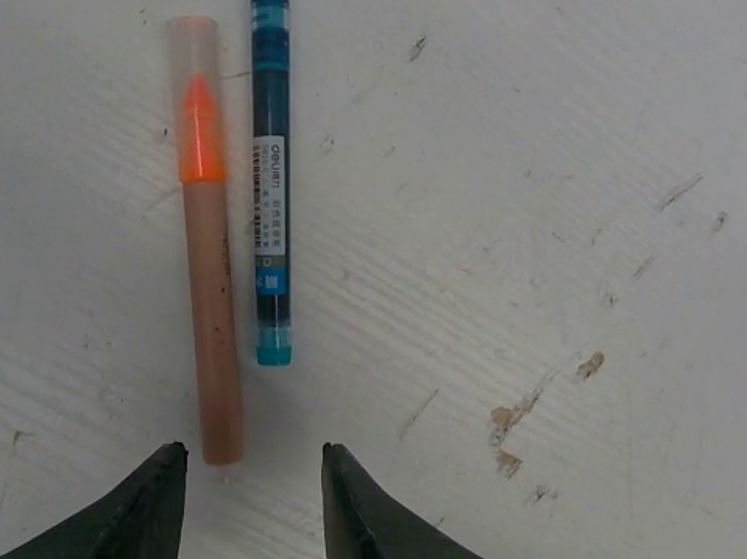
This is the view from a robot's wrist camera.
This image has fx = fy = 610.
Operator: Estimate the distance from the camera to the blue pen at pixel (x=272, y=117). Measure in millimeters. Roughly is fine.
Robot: Roughly 153 millimetres from the viewpoint.
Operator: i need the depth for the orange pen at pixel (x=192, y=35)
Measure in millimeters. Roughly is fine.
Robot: Maybe 148 millimetres.
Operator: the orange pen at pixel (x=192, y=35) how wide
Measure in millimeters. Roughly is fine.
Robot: About 10 millimetres across.
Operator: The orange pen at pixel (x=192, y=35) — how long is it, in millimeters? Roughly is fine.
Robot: 117 millimetres or so.
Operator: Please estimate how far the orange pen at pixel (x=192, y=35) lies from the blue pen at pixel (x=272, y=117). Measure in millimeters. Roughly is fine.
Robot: Close to 27 millimetres.
